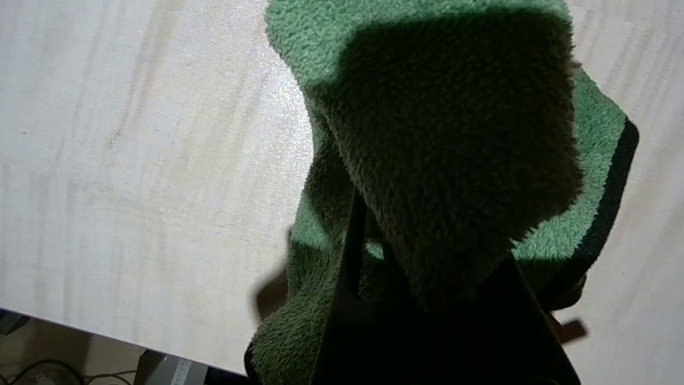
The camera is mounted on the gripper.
Q: distance between the point at (599, 3) and the tabletop at (94, 96)? 22.4 cm
